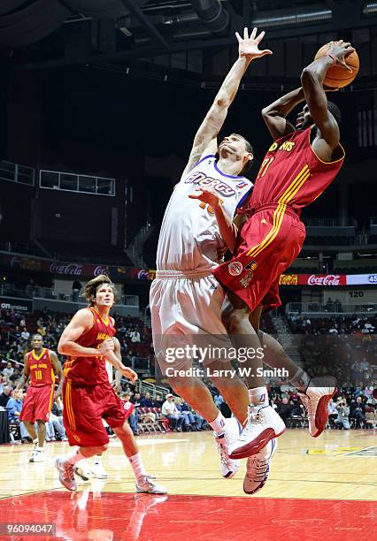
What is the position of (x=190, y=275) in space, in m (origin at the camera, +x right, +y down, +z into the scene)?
(0.01, 0.03, 4.60)

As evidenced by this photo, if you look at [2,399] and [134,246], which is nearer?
[2,399]

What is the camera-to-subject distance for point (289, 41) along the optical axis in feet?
116

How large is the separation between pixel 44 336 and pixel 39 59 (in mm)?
11836

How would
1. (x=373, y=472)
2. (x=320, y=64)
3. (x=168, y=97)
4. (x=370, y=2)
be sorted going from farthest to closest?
1. (x=168, y=97)
2. (x=370, y=2)
3. (x=373, y=472)
4. (x=320, y=64)

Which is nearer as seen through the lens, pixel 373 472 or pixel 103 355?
pixel 103 355

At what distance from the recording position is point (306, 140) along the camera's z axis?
4344 mm

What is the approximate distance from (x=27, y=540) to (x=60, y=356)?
18730 millimetres

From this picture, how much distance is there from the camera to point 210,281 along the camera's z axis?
4.57 meters

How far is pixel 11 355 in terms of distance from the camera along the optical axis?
72.4 ft

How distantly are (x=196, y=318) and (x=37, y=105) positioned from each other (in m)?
29.3

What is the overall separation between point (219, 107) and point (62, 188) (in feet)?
94.0

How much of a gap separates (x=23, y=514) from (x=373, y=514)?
2.76 m

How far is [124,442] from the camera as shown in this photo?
6.90m

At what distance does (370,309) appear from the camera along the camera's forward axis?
33656 millimetres

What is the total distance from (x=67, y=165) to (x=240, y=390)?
2949 centimetres

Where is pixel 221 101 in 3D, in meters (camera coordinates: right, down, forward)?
(0.24, -1.21, 4.94)

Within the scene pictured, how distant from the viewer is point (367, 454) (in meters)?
11.2

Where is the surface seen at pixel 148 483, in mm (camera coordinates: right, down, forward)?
(-396, 2093, 6777)

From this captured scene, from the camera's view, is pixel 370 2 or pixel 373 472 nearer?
pixel 373 472

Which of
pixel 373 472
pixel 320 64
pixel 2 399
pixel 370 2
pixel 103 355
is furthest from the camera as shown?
pixel 370 2

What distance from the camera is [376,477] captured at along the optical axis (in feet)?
26.0

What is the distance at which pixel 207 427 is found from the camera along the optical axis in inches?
800
